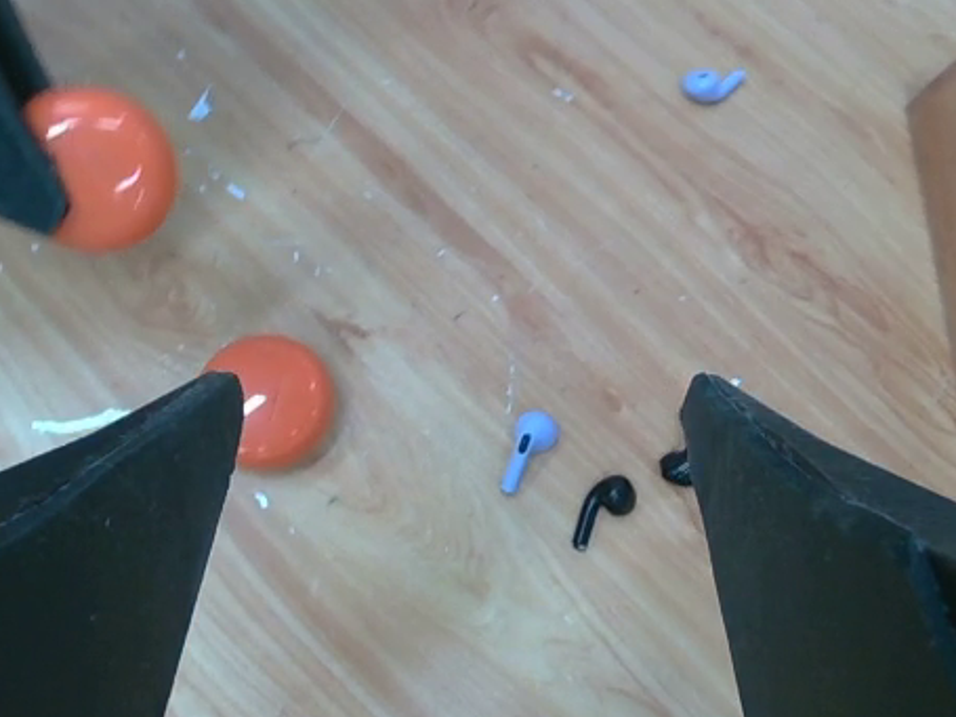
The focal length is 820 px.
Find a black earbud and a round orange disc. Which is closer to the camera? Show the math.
Black earbud: at (612, 495), depth ≈ 31.1 cm
Round orange disc: at (108, 146), depth ≈ 23.9 cm
Compare the depths: 23.9 < 31.1
Answer: round orange disc
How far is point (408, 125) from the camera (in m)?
0.36
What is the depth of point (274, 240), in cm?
33.2
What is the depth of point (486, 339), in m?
0.33
